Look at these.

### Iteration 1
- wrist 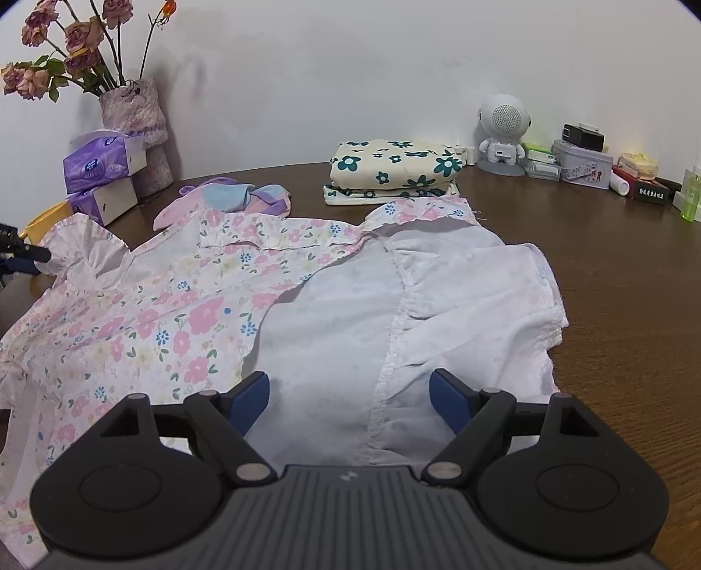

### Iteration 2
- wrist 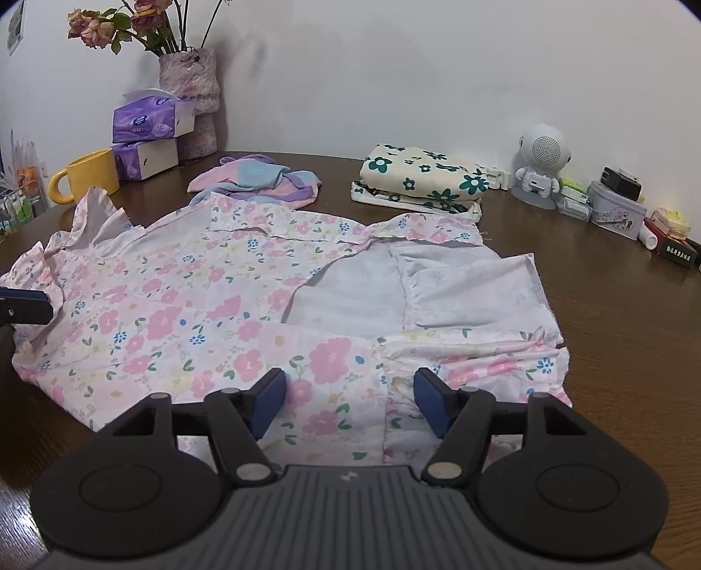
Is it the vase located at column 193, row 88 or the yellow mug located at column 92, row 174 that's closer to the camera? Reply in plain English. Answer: The nearer one is the yellow mug.
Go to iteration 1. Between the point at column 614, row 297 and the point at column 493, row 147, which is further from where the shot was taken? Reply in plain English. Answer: Looks like the point at column 493, row 147.
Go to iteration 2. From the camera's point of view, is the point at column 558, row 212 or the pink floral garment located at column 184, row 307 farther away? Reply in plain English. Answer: The point at column 558, row 212 is the farther one.
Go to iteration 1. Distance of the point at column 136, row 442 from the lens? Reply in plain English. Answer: Estimated at 57 millimetres.
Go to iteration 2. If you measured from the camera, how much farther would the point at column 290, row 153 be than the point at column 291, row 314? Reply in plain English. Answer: Roughly 420 millimetres.
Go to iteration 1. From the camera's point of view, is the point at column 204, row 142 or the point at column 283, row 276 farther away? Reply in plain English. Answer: The point at column 204, row 142, it's more distant.
